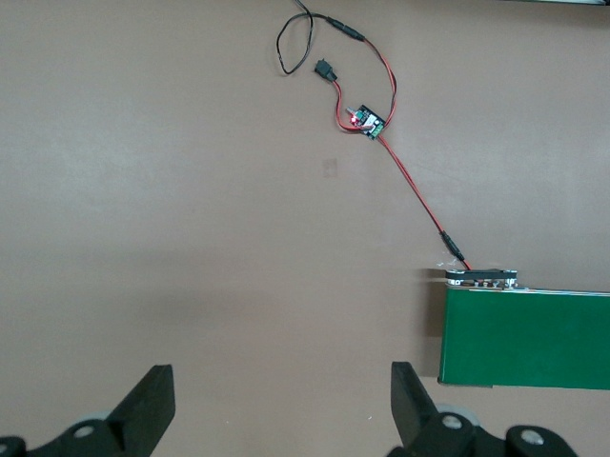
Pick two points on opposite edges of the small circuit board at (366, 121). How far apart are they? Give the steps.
Real size ≈ 5.8 cm
Edges: (351, 108), (379, 132)
Apparent size = sqrt((379 - 351)^2 + (132 - 108)^2) = 37 px
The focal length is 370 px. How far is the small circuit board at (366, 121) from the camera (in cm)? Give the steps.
Distance from the camera = focal length * real size / apparent size = 370 * 5.8 / 37 = 58.0 cm
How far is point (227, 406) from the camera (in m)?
0.64
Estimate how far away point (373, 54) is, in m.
0.59
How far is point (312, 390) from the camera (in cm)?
63.7
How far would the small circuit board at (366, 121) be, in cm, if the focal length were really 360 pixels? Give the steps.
Distance from the camera = focal length * real size / apparent size = 360 * 5.8 / 37 = 56.4 cm
